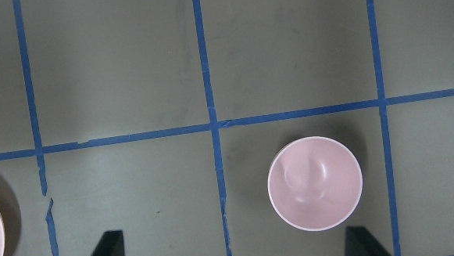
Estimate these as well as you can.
Before the grasp: does the bowl at (316, 174) fit within a 0.05 m grip aperture? Answer yes or no. Answer: No.
